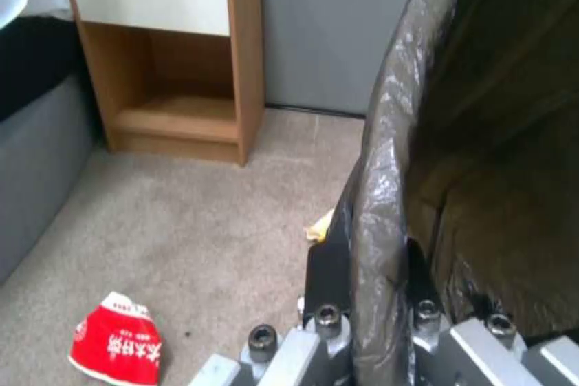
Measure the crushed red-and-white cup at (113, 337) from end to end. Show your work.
Physical span: about 15.2 cm
Edges: (77, 325), (161, 355)
Span in pixels = sqrt((161 - 77)^2 + (355 - 325)^2) = 89 px
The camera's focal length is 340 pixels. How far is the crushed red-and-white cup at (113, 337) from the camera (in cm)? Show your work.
Depth = focal length * physical span / span in pixels = 340 * 15.2 / 89 = 58.1 cm
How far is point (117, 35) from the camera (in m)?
0.955
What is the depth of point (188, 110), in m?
1.048
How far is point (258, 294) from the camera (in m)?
0.697
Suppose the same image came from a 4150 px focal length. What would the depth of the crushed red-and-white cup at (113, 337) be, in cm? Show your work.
Depth = focal length * physical span / span in pixels = 4150 * 15.2 / 89 = 708.8 cm
